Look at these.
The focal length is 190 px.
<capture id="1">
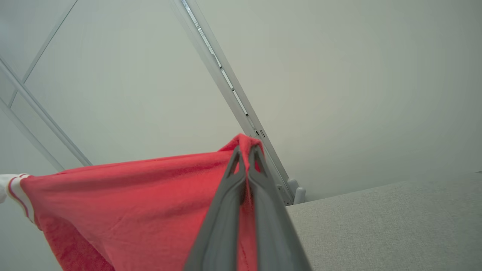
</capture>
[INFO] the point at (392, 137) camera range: 24.5 inches
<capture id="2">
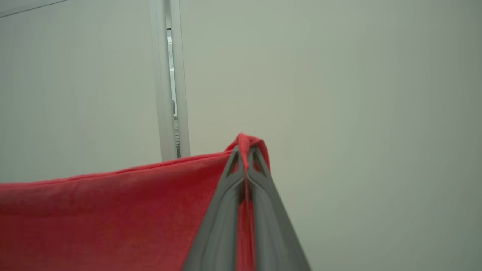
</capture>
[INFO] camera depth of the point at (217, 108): 20.0 inches
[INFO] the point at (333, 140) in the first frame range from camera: 26.6 inches
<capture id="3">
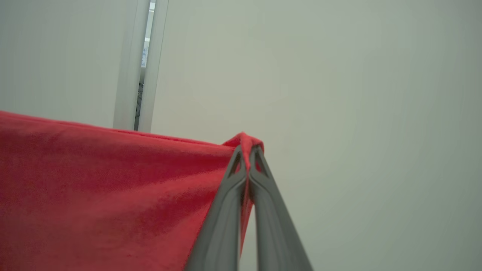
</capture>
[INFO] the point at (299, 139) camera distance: 17.4 inches
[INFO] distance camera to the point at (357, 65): 17.0 inches
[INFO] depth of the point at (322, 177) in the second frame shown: 19.1 inches
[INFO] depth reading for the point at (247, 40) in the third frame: 16.5 inches
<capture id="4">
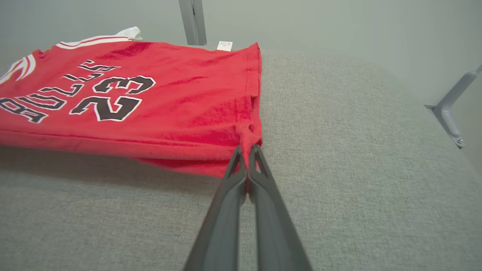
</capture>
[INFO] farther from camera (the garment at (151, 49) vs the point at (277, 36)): the point at (277, 36)
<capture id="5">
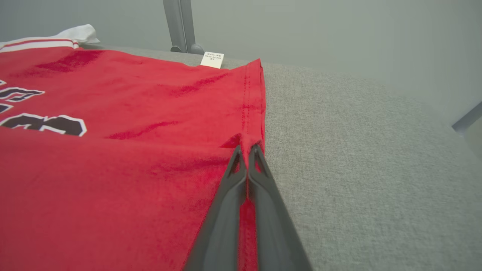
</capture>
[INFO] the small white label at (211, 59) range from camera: 9.7 inches
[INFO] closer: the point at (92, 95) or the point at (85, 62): the point at (92, 95)
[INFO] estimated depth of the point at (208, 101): 7.1 inches
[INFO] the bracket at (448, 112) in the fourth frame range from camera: 26.4 inches
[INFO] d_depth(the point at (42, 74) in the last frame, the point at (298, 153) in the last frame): 1.3 inches
